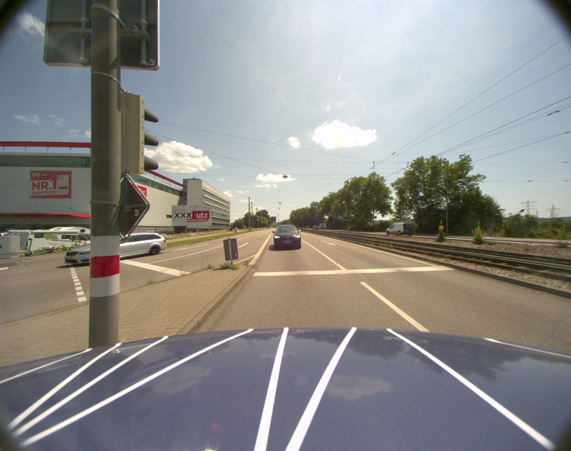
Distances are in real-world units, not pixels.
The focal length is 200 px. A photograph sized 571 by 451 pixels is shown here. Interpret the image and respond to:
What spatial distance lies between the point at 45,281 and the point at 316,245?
1363 centimetres

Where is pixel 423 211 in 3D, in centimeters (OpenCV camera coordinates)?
(2436, -282, 3555)

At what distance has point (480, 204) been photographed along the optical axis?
30.5 metres

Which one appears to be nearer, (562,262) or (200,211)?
(562,262)

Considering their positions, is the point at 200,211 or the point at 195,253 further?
the point at 200,211

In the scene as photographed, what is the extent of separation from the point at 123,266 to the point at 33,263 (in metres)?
5.94

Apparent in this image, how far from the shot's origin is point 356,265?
773 centimetres

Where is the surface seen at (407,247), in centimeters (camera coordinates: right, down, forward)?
(877, 143, 1454)

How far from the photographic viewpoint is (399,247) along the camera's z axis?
49.4 feet

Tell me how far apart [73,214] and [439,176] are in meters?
86.1

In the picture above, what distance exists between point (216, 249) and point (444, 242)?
19.2 meters

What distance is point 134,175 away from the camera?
2.77 m

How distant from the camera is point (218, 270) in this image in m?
7.19

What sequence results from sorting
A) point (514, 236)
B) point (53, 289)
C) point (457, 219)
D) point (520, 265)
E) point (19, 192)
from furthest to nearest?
point (19, 192)
point (457, 219)
point (514, 236)
point (520, 265)
point (53, 289)

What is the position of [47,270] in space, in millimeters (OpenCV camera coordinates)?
(-11097, 2006, 9298)

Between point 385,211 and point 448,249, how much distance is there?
44.5 meters

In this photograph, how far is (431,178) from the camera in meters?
34.4

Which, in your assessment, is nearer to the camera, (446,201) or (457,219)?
(457,219)

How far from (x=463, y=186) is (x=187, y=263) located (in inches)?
1651

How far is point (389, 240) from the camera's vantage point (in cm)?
2110

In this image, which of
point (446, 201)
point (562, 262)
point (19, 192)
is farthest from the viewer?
point (19, 192)

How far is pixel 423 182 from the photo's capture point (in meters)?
35.3

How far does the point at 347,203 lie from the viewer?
66569mm
